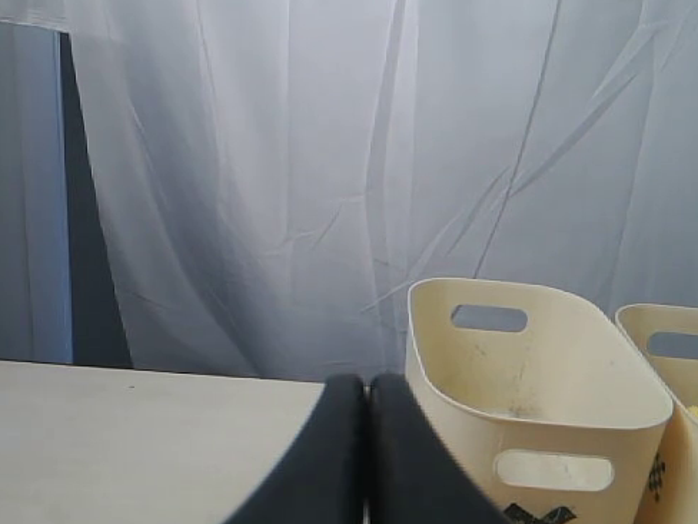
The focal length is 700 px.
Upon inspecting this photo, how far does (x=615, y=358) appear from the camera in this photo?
0.581 metres

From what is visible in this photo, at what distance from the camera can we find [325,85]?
789 millimetres

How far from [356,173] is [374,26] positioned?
0.548ft

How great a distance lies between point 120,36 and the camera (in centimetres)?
83.1

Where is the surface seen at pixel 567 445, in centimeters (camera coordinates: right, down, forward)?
(14.2, 12.0, 46.4)

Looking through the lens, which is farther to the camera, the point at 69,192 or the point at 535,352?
the point at 69,192

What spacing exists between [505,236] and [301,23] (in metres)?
0.341

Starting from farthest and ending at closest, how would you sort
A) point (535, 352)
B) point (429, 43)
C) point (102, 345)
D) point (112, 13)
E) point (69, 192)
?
point (102, 345)
point (69, 192)
point (112, 13)
point (429, 43)
point (535, 352)

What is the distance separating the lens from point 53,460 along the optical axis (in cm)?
60.6

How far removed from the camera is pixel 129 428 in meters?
0.653

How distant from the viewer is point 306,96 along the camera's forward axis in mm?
798

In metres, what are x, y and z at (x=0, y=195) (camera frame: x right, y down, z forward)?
(-0.499, -0.096, 1.025)

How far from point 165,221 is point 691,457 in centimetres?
69.0

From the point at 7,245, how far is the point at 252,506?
1101mm

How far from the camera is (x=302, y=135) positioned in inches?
32.18

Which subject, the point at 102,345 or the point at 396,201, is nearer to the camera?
the point at 396,201

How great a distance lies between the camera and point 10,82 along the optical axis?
0.944 metres

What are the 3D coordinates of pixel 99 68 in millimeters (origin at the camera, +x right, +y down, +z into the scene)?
(-306, -238, 866)

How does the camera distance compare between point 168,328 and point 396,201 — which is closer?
point 396,201

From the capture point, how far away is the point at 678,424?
49.2cm

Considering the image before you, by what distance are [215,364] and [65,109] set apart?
41.1cm

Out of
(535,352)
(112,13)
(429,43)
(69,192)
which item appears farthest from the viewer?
(69,192)

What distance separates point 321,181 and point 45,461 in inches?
16.29
